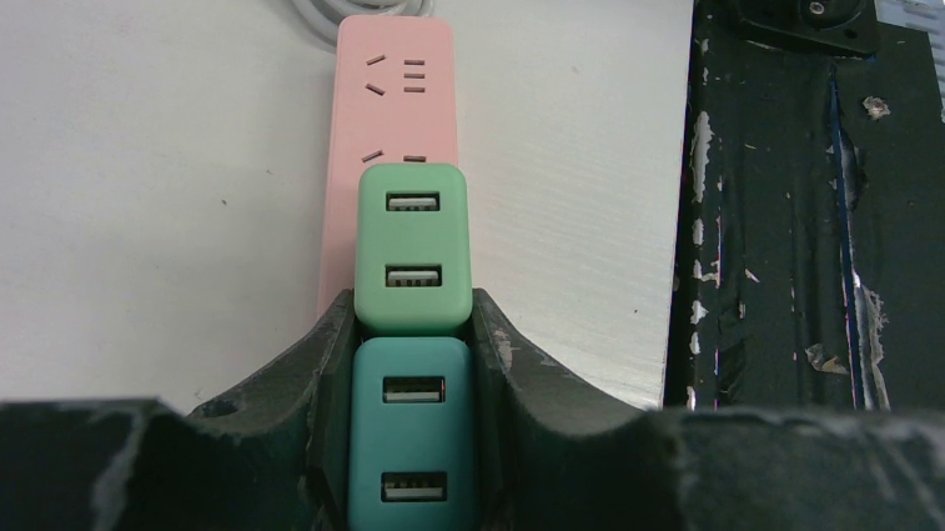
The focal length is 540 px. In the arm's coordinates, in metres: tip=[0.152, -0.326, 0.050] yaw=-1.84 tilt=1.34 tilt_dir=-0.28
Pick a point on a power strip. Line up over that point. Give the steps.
Power strip: pixel (395, 78)
Going straight down, the gripper lands at: (417, 300)
Offset right in the image ≈ -0.008 m
Offset up in the image ≈ 0.088 m
Image right, in the arm's axes = (cos(yaw), sin(yaw)) = (cos(-1.84), sin(-1.84)) = (-0.266, -0.964)
Image up, in the arm's axes = (-sin(yaw), cos(yaw)) = (0.964, -0.266)
Move = offset right · image right + offset up · image up = -0.008 · (-0.266, -0.964) + 0.088 · (0.964, -0.266) = (0.087, -0.016) m
New position = tip + move = (0.152, -0.326) + (0.087, -0.016) = (0.239, -0.342) m
Distance to move = √(0.087² + (-0.016)²) = 0.088 m
Lined up before moving (within 0.02 m)? 0.088 ≥ 0.02, so no
